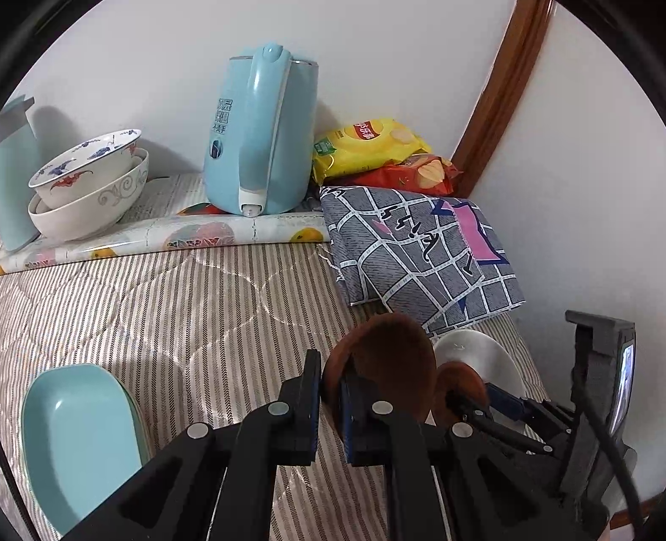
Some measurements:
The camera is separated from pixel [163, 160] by 33.6 cm.
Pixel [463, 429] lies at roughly 6.1 cm from the camera.
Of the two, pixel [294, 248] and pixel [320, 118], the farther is pixel [320, 118].
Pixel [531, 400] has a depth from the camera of 15.1 cm.
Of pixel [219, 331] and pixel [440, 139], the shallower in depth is pixel [219, 331].
